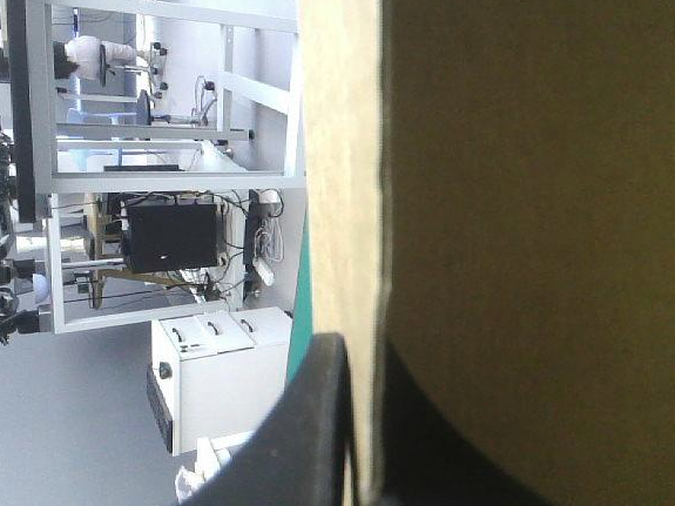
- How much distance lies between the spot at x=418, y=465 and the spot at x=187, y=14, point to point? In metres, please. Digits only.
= 1.993
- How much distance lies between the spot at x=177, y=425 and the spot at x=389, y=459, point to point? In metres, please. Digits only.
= 2.722
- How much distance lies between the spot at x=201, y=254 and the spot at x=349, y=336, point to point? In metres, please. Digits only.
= 2.963
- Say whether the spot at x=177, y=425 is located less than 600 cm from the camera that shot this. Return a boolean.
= True
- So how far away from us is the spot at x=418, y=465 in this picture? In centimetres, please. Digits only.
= 7.3
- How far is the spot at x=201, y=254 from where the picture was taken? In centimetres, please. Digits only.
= 299.3
